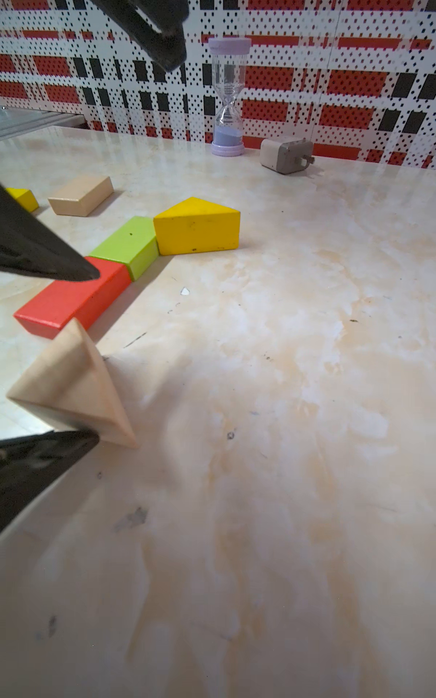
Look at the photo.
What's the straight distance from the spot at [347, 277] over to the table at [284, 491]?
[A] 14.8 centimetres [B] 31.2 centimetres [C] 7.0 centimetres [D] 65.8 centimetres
A
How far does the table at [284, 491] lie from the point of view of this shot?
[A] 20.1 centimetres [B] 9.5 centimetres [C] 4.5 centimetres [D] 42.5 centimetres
B
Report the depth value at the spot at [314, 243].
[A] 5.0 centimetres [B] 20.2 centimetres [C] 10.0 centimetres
B
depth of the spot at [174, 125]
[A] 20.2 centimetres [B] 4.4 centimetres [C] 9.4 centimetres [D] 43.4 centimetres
D
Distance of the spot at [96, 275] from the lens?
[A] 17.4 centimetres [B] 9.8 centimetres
B
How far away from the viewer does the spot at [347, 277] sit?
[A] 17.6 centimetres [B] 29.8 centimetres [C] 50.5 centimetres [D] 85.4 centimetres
A
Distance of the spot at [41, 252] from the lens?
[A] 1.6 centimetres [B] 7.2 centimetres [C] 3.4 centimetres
B
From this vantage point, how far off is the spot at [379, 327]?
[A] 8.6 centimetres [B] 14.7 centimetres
B
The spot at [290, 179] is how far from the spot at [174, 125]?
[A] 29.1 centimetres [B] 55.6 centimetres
A
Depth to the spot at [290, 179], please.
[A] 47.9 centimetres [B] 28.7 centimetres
B
